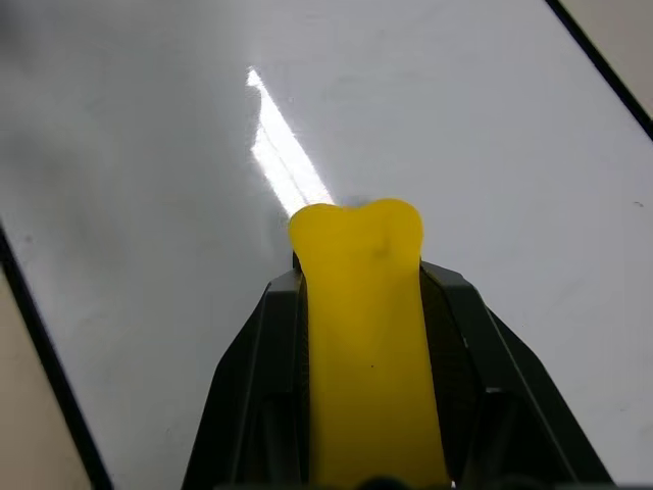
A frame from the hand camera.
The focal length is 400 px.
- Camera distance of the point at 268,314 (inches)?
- about 2.8 inches
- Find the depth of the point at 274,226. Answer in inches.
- about 4.6 inches
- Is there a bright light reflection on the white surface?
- Yes, there's a bright streak of glare on it.
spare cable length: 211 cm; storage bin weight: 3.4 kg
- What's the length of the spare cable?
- The spare cable is 211 cm long.
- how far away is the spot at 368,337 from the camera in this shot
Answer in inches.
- about 3.3 inches
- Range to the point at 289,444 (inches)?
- about 2.5 inches
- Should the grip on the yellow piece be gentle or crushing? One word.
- Gentle
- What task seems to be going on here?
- Gripping or moving a yellow object
